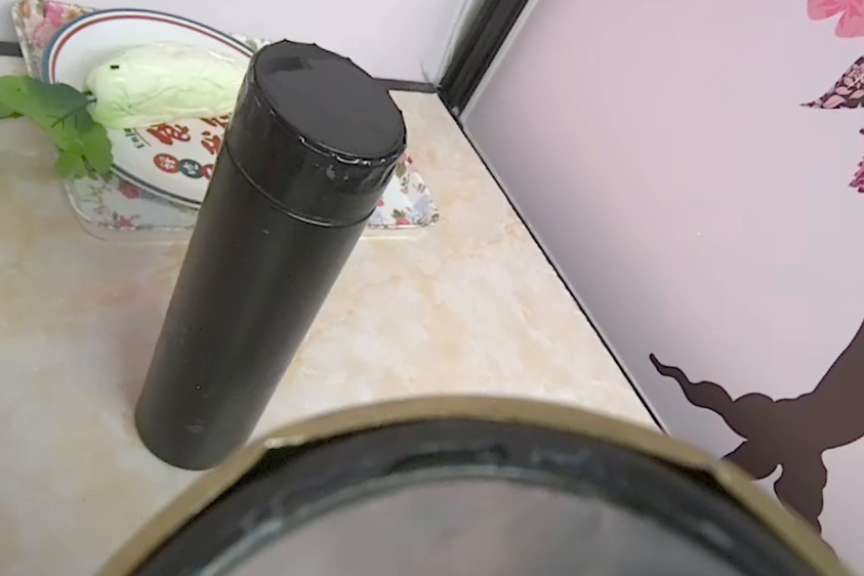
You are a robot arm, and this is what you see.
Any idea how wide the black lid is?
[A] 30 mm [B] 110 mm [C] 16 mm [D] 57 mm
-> D
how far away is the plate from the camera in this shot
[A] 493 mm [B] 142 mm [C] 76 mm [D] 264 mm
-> A
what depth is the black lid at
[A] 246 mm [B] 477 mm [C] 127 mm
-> A
